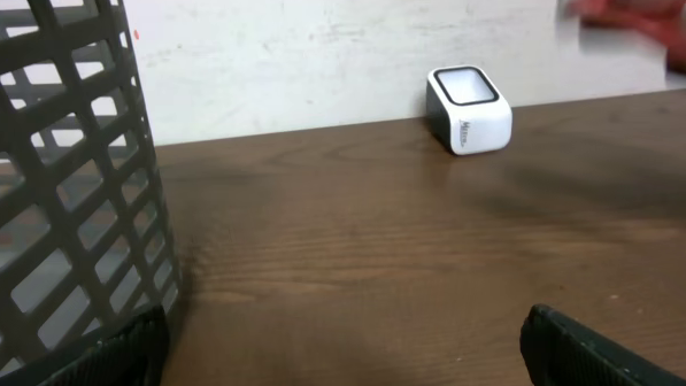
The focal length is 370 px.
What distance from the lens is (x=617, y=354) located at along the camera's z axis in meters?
0.067

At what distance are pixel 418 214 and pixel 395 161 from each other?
12.3 cm

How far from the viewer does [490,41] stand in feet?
1.899

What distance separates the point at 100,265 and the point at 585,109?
70.4cm

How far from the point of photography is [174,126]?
587mm

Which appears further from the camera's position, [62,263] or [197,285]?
[197,285]

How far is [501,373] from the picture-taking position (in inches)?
9.98

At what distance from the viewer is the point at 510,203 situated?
0.415 metres

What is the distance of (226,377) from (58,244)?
15.8cm

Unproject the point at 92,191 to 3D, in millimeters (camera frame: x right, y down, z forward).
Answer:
(-116, -1, 170)

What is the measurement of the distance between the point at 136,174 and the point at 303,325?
0.166 meters

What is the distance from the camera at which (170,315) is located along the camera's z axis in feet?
0.867

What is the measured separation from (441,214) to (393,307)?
0.139 metres

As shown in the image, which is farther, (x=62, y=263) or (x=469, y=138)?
(x=469, y=138)

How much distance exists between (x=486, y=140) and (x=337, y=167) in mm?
203

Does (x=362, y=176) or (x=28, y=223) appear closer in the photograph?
(x=28, y=223)

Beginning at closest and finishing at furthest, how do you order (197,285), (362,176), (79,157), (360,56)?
(79,157) < (197,285) < (362,176) < (360,56)

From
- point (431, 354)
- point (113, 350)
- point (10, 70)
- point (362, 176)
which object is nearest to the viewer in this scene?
point (113, 350)

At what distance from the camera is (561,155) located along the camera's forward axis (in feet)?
1.627

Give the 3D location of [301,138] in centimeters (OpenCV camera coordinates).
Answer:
(-6.5, -8.6, 59.0)

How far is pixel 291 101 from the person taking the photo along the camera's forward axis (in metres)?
0.589

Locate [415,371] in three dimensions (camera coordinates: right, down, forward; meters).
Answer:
(0.050, 0.124, 0.258)

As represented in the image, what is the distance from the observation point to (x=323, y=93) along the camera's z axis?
0.588 m
